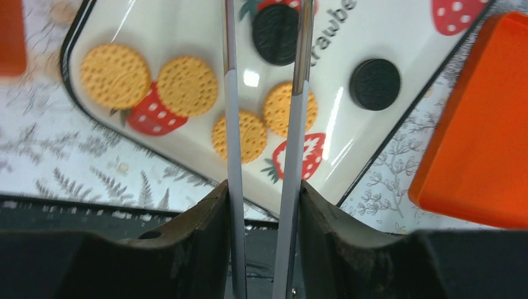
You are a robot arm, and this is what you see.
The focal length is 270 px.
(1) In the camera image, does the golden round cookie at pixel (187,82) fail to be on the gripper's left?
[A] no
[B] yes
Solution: [A] no
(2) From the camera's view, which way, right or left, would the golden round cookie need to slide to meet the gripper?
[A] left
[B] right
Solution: [B] right
